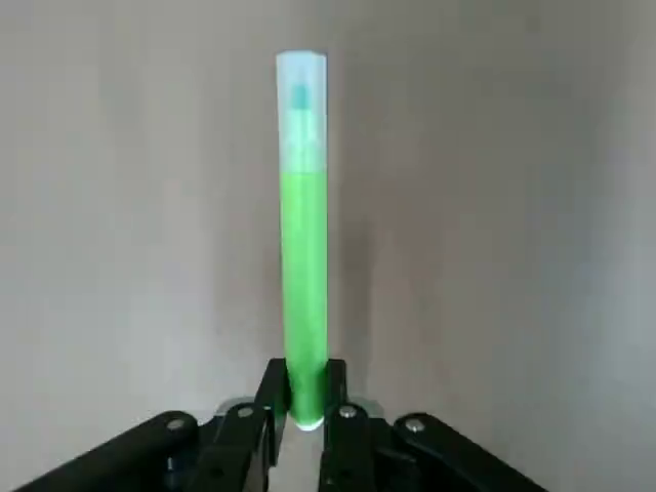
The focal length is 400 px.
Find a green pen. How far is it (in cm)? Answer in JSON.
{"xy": [304, 236], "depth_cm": 12.7}
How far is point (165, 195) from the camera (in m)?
0.22
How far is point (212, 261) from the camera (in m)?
0.23
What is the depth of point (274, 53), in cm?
21.3
